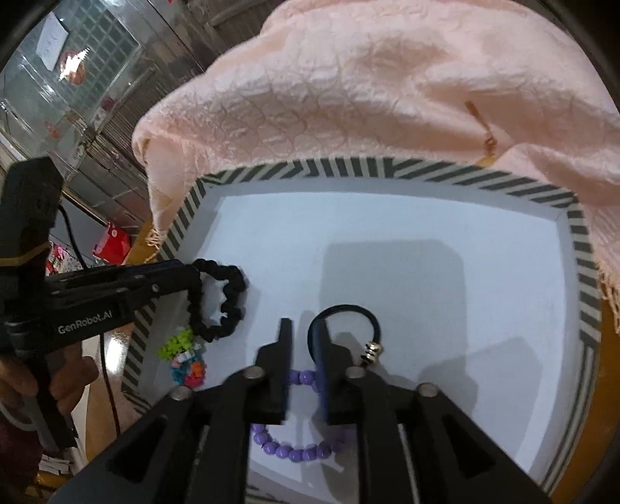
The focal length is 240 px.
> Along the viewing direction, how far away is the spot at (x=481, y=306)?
109 mm
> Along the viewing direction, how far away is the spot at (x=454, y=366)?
104 mm
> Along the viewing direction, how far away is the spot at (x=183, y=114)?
198 mm
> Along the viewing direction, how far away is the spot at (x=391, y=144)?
163 mm
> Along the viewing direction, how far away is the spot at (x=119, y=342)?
234 mm
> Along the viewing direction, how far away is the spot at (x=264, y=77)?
138 mm
